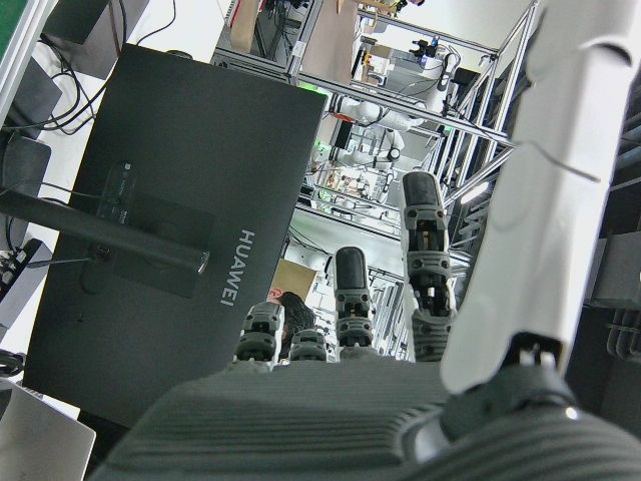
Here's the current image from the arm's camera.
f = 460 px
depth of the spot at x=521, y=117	8.7 centimeters.
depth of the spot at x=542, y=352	7.6 centimeters.
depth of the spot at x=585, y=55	8.0 centimeters.
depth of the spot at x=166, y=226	64.5 centimeters.
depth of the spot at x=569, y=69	8.1 centimeters.
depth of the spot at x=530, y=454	6.6 centimeters.
